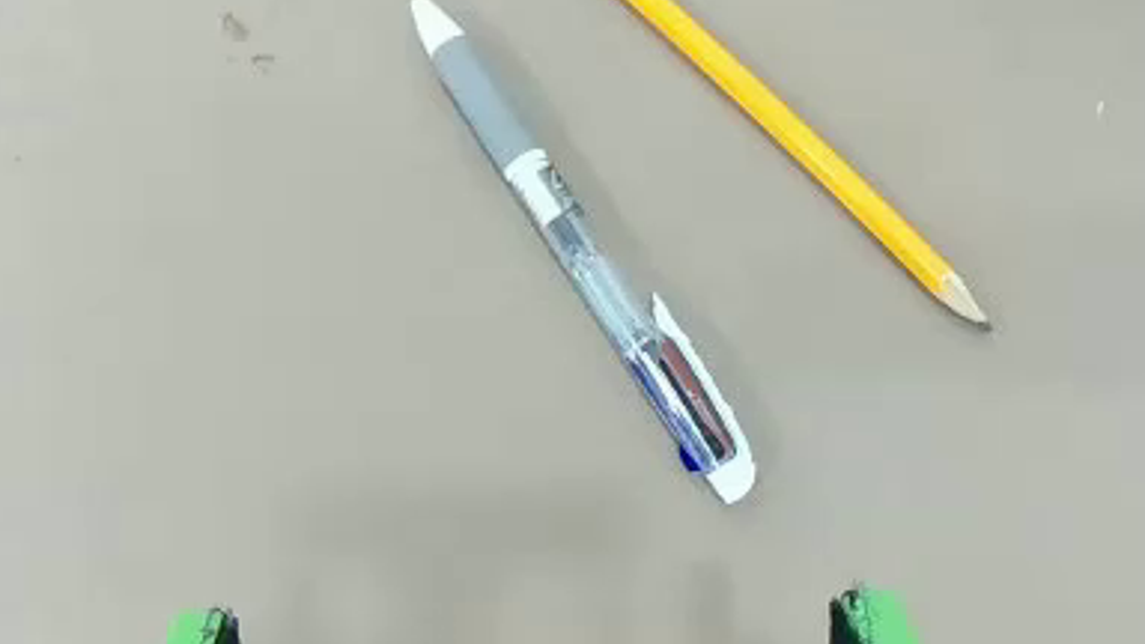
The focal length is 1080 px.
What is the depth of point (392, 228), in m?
0.259
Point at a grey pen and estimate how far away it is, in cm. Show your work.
Pixel: (669, 374)
Edges: (431, 1), (743, 491)
Span in the image = √((743 − 431)² + (491 − 1)²) = 581 px
Real span ≈ 14.0 cm
Depth = focal length × real span / span in the image = 1080 × 14.0 / 581 = 26.0 cm
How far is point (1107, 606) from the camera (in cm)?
22.1
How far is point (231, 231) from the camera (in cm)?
26.5
